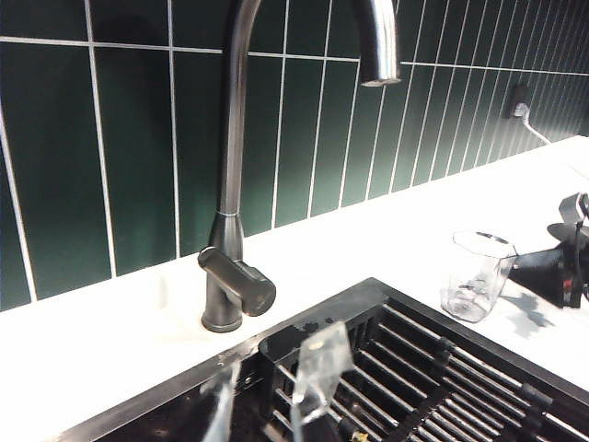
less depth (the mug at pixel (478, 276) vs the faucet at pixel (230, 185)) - the faucet
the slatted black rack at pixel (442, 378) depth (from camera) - 52 centimetres
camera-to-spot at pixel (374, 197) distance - 78 centimetres
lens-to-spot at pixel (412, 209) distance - 89 centimetres
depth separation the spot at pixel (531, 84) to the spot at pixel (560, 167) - 24 centimetres
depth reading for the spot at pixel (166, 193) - 47 centimetres
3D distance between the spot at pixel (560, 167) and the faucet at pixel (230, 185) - 135 centimetres
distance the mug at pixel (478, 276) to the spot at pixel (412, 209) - 38 centimetres
